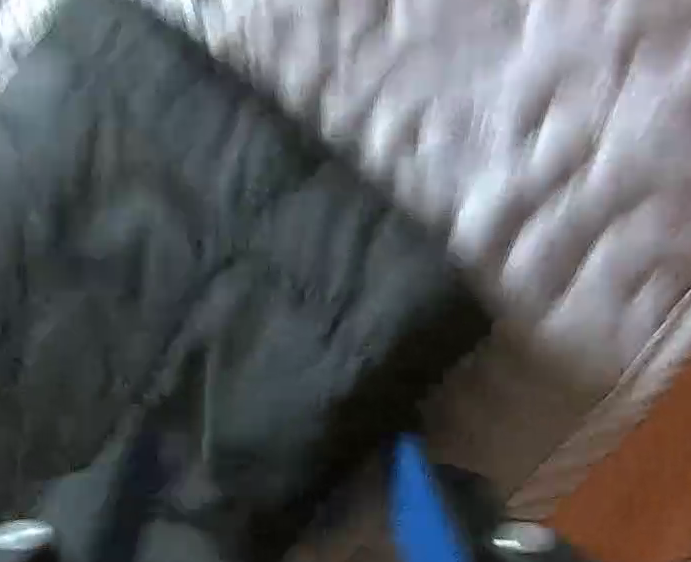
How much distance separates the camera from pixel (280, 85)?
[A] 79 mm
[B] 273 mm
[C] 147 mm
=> [C] 147 mm
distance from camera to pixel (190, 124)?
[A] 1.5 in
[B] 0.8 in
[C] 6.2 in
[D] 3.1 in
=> [C] 6.2 in
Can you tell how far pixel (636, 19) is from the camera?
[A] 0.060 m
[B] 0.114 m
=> [B] 0.114 m
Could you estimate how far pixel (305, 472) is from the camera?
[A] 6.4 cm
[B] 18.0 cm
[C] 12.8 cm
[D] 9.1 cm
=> [C] 12.8 cm
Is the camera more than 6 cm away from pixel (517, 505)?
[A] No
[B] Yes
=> [B] Yes
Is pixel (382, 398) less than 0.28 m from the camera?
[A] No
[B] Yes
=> [B] Yes
